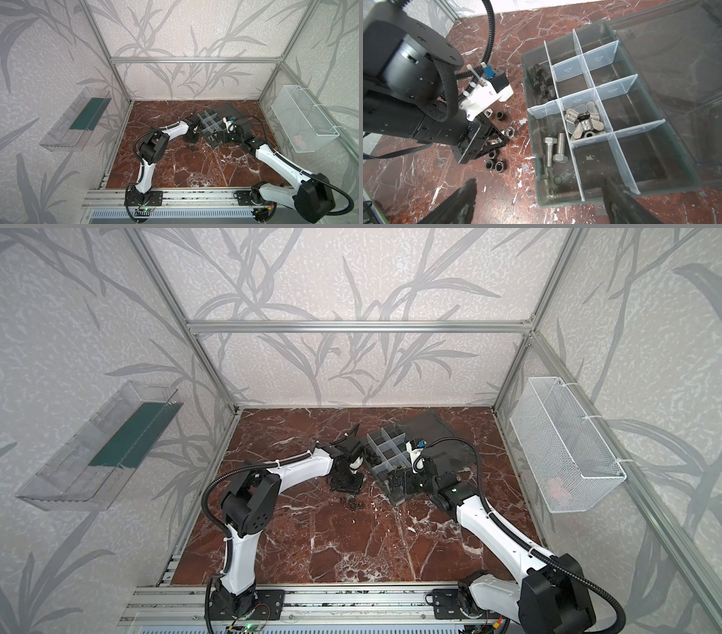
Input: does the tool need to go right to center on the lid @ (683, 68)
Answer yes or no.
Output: Yes.
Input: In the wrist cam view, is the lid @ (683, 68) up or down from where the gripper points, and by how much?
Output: Up 2.1 inches.
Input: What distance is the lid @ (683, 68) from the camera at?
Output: 9.0 inches.
